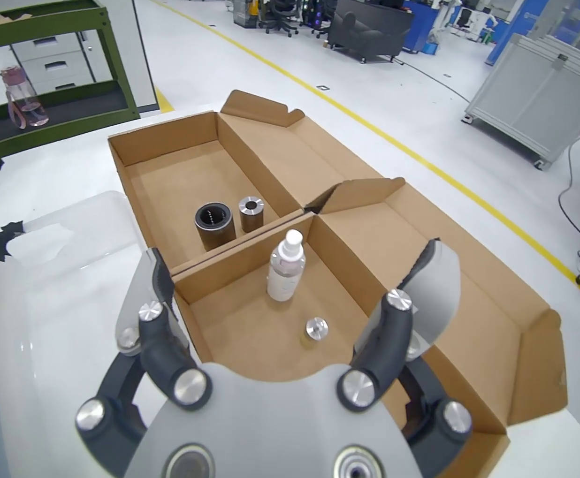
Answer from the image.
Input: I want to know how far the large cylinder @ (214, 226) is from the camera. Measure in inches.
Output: It's about 11.6 inches away.
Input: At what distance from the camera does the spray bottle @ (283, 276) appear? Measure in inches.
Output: It's 10.1 inches away.
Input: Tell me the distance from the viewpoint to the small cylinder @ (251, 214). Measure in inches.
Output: About 13.4 inches from the camera.
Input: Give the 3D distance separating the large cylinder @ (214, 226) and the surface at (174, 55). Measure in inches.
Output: Just about 127.1 inches.
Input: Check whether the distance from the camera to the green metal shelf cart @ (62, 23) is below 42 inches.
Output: yes
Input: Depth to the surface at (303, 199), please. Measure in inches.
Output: Roughly 13.8 inches.
